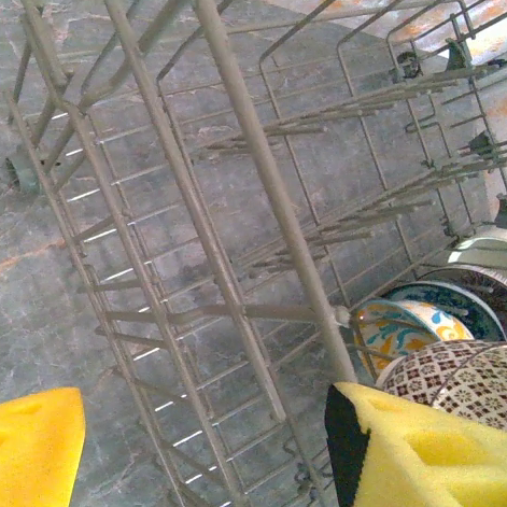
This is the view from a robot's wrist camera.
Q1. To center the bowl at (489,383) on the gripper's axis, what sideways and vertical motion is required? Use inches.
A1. The gripper should go 6 in right and 4 in down.

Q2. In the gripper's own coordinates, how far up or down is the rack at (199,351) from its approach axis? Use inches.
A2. It's 6 in down in the gripper's frame.

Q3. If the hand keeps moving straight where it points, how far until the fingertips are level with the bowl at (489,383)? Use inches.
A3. That'd be 5 in.

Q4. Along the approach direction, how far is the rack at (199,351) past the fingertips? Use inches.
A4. About 8 in, forward only.

